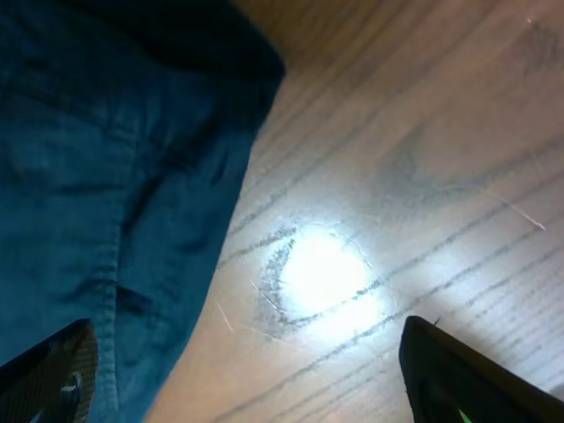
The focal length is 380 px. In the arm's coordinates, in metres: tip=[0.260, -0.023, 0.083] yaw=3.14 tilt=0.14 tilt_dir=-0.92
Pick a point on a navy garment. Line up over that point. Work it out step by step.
Navy garment: at (69, 111)
Where the gripper would land: (263, 218)
Gap right in the image ≈ -0.087 m
Gap up in the image ≈ 0.051 m
Image right, in the arm's axes = (cos(yaw), sin(yaw)) = (cos(3.14), sin(3.14)) = (-1.000, 0.002)
Image up, in the arm's axes = (-sin(yaw), cos(yaw)) = (-0.002, -1.000)
Move = gap right × image right + gap up × image up = -0.087 × (-1.000, 0.002) + 0.051 × (-0.002, -1.000) = (0.087, -0.051) m
New position = tip + move = (0.260, -0.023) + (0.087, -0.051) = (0.347, -0.074) m
Length of the move = √(0.087² + (-0.051)²) = 0.101 m
Lined up before moving (within 0.02 m)? 0.101 ≥ 0.02, so no
